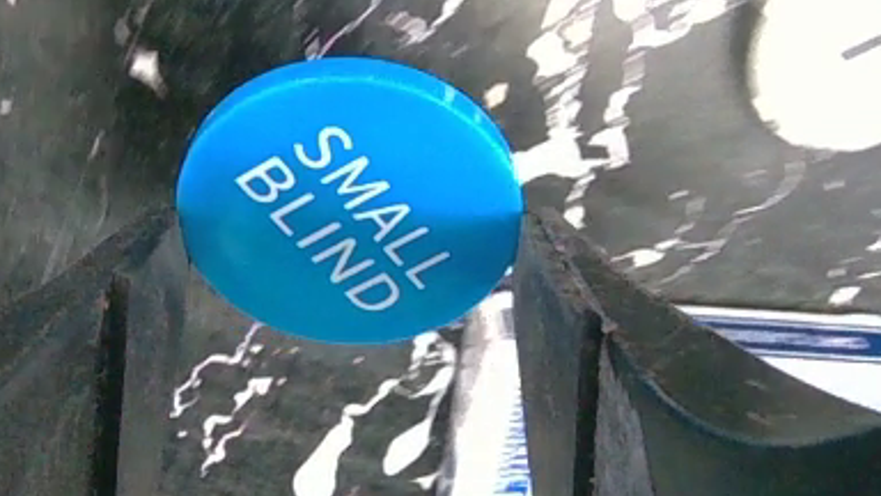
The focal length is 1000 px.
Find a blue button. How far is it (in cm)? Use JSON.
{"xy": [347, 187], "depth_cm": 13.6}
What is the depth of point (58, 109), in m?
0.174
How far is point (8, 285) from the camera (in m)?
0.188
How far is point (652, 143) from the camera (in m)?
0.185
